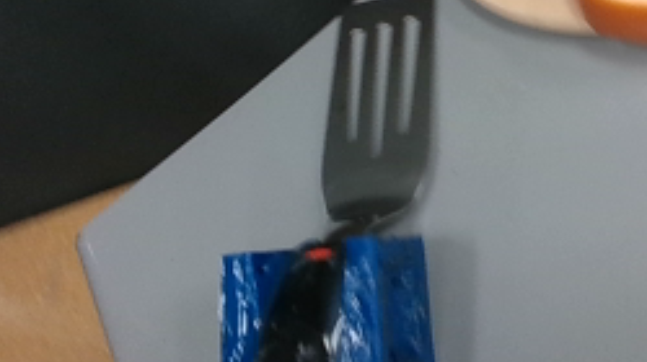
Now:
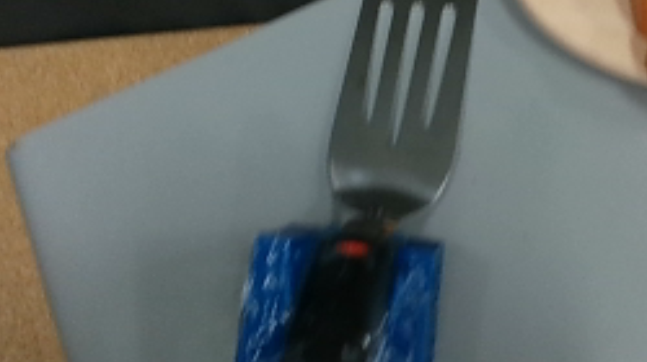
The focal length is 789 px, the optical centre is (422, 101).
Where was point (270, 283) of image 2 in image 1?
[238, 297]
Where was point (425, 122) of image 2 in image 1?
[402, 128]
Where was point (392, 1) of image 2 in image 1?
[362, 28]
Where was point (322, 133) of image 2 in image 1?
[316, 163]
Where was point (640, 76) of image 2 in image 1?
[581, 25]
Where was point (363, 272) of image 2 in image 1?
[322, 273]
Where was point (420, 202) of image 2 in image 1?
[401, 202]
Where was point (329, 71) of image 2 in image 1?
[316, 106]
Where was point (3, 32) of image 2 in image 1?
[142, 162]
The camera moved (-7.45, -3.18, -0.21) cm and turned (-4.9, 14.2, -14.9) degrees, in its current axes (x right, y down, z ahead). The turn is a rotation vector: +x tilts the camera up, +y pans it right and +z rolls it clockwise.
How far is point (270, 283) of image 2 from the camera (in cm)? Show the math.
Match in image 1: (238, 297)
Lens distortion: small
Without the rotation = (238, 297) rotated by (4.9, -14.2, 14.9) degrees = (-20, 158)
Parallax in x = -20 - 270 = -290 px
Pixels from centre = -20 - 422 = -442 px
Depth = (focal length * move right - pixels from centre * move ahead) / parallax = (789 * (-7.45) - (-442) * (-0.21)) / (-290) = (-5878.05 - 92.82) / (-290) = -5970.87 / (-290) = 20.6 cm
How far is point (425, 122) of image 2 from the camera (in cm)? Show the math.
Match in image 1: (402, 128)
Lens distortion: small
Without the rotation = (402, 128) rotated by (4.9, -14.2, 14.9) degrees = (205, 28)
Parallax in x = 205 - 425 = -220 px
Pixels from centre = 205 - 422 = -217 px
Depth = (focal length * move right - pixels from centre * move ahead) / parallax = (789 * (-7.45) - (-217) * (-0.21)) / (-220) = (-5878.05 - 45.57) / (-220) = -5923.62 / (-220) = 26.9 cm
